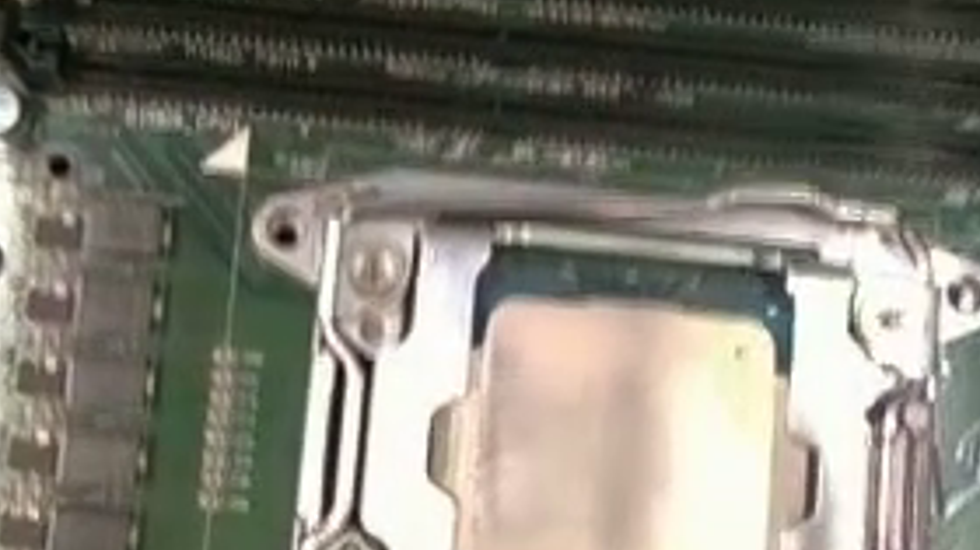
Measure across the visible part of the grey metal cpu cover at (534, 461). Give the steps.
Physical span ≈ 8.4 cm
Edge pixels: (304, 438), (935, 503)
Span in pixels = √((935 - 304)² + (503 - 438)²) = 634 px
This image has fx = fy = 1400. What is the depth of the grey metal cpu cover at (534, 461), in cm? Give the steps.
Distance = focal length × physical span / span in pixels = 1400 × 8.4 / 634 = 18.5 cm
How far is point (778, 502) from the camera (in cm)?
18.1
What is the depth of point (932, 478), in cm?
18.4
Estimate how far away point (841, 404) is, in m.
0.182
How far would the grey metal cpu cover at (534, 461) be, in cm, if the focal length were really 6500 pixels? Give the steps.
Distance = focal length × physical span / span in pixels = 6500 × 8.4 / 634 = 86.1 cm
